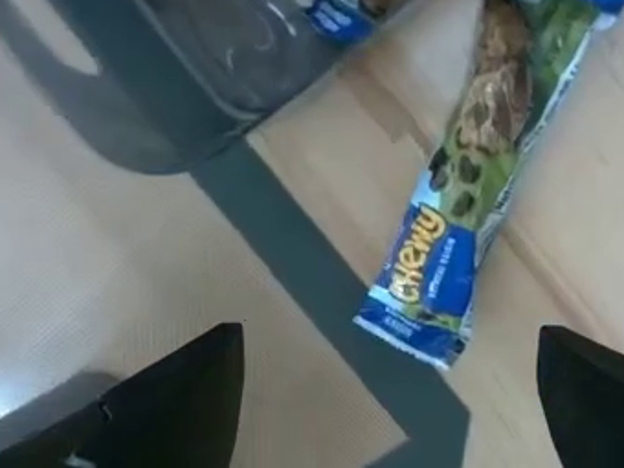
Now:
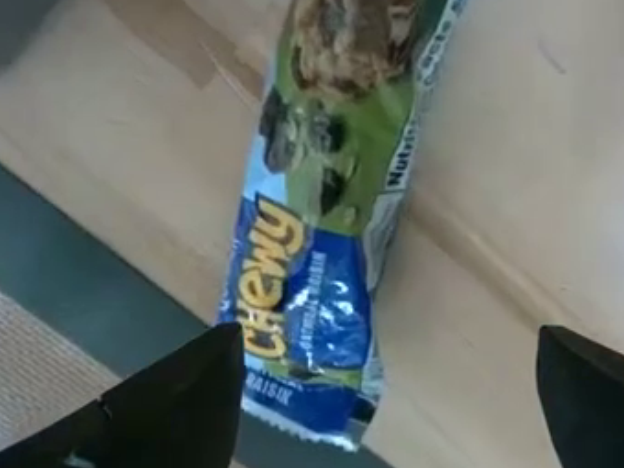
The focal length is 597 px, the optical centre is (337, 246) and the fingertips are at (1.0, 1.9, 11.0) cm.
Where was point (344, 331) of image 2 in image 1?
[456, 289]
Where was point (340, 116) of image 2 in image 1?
[478, 165]
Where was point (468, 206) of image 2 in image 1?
[538, 234]
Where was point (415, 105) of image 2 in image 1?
[517, 166]
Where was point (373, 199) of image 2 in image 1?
[486, 214]
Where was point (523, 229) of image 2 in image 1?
[569, 252]
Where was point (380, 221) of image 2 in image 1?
[488, 228]
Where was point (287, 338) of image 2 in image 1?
[421, 290]
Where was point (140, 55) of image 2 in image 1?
[363, 120]
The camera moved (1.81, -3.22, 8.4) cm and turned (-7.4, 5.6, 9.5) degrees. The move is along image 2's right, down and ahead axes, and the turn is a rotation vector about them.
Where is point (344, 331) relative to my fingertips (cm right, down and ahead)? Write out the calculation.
Same point in image 1: (456, 289)
Lens distortion: small
Corrected for the turn = (456, 289) rotated by (7.4, -5.6, -9.5) degrees = (396, 197)
Disparity in y = 197 - 331 = -134 px
Pixels from centre = 197 - 246 = -49 px
Depth = (focal length * move down - pixels from centre * move ahead) / disparity = (597 * (-3.22) - (-49) * 8.4) / (-134) = (-1922.34 - (-411.6)) / (-134) = -1510.74 / (-134) = 11.3 cm
Right of the camera = (x - centre x) * depth / focal length = (344 - 337) * 11.3 / 597 = 0.1 cm
Down from the camera = (y - centre y) * depth / focal length = (331 - 246) * 11.3 / 597 = 1.6 cm
Offset = (right, down, depth) - fingertips = (0.1, 1.6, 11.3) - (1.0, 1.9, 11.0) = (-0.9, -0.3, 0.3) cm
If I closed now, would that point be between the fingertips? yes
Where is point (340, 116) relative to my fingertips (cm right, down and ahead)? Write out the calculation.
Same point in image 1: (478, 165)
Lens distortion: small
Corrected for the turn = (478, 165) rotated by (7.4, -5.6, -9.5) degrees = (399, 69)
Disparity in x = 399 - 340 = 59 px
Pixels from centre = 399 - 337 = 62 px
Depth = (focal length * move right - pixels from centre * move ahead) / disparity = (597 * 1.81 - 62 * 8.4) / 59 = (1080.57 - 520.8) / 59 = 559.77 / 59 = 9.5 cm
Right of the camera = (x - centre x) * depth / focal length = (340 - 337) * 9.5 / 597 = 0.0 cm
Down from the camera = (y - centre y) * depth / focal length = (116 - 246) * 9.5 / 597 = -2.1 cm
Offset = (right, down, depth) - fingertips = (0.0, -2.1, 9.5) - (1.0, 1.9, 11.0) = (-1.0, -4.0, -1.5) cm
If I closed now, would that point be between the fingertips? no
